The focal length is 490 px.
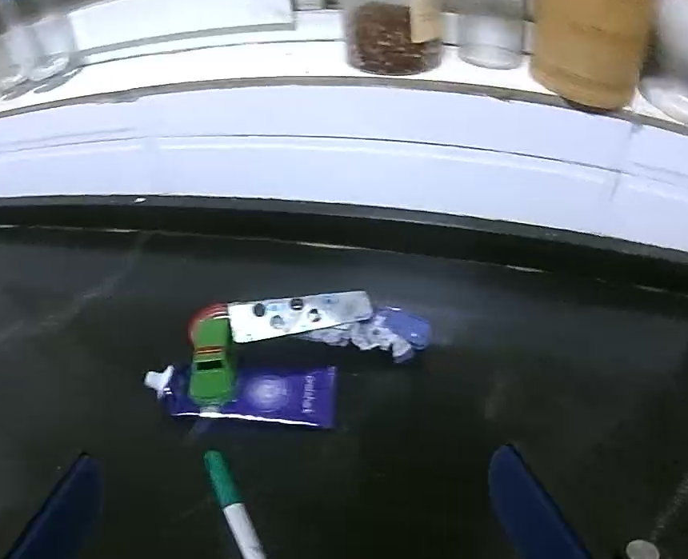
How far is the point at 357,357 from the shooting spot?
0.396 metres

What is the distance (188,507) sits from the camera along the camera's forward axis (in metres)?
0.312

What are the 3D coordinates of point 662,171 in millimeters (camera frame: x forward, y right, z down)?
(361, 282, -100)

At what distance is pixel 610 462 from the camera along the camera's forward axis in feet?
1.039

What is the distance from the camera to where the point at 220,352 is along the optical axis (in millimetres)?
365

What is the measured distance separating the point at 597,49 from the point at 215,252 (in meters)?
0.402

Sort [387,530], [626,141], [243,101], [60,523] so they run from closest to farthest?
[60,523], [387,530], [626,141], [243,101]

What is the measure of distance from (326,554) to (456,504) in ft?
0.311

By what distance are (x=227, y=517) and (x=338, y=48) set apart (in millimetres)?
404

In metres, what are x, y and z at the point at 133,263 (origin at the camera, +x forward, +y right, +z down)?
(0.495, -0.225, -0.020)

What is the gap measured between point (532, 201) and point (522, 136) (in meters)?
0.068

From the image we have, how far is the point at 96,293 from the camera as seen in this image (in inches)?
18.40

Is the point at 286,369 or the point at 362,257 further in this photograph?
the point at 362,257

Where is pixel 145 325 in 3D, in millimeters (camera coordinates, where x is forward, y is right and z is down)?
(433, -186, 41)

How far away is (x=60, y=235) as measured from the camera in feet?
1.784

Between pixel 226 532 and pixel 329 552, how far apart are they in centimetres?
7.3

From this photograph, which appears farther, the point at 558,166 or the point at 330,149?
the point at 330,149

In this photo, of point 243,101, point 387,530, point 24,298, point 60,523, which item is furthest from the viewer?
point 24,298

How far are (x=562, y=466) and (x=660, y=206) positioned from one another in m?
0.253

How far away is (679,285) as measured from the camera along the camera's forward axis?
1.374ft

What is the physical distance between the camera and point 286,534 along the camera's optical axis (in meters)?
0.297

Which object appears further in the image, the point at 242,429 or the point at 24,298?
the point at 24,298

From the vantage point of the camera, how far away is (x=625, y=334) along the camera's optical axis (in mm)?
397
